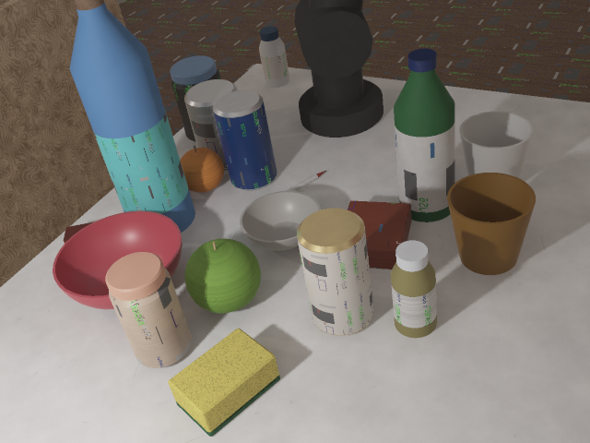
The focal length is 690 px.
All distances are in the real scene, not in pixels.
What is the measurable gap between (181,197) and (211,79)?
20.0cm

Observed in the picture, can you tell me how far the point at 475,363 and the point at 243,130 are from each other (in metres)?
0.41

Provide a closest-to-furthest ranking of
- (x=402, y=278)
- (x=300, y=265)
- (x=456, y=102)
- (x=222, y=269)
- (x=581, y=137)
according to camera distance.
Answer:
1. (x=402, y=278)
2. (x=222, y=269)
3. (x=300, y=265)
4. (x=581, y=137)
5. (x=456, y=102)

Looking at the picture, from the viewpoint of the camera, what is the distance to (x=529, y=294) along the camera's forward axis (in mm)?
717

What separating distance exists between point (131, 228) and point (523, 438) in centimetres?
51.1

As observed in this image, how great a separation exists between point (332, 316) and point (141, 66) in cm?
34.3

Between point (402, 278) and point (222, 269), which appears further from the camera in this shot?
point (222, 269)

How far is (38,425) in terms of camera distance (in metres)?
0.68

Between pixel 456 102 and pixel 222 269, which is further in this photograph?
pixel 456 102

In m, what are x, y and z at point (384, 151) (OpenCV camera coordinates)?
(0.126, -0.098, 0.963)

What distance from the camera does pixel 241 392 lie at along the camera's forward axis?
64.2cm

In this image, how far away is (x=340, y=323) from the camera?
694 mm

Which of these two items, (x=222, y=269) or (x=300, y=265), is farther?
(x=300, y=265)

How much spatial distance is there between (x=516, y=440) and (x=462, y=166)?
41.4 cm

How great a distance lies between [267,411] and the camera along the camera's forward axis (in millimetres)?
651

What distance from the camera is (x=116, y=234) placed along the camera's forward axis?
854 millimetres

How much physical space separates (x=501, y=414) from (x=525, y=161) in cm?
40.0

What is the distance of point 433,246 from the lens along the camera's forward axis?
796 mm

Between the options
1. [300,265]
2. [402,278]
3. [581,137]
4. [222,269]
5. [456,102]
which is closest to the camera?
[402,278]

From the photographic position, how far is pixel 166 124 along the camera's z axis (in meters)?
0.82

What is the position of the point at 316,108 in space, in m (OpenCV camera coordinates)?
(0.032, -0.167, 1.016)

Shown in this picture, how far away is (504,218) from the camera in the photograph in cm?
76.8

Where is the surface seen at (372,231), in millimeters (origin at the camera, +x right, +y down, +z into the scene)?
(90, 11, 790)
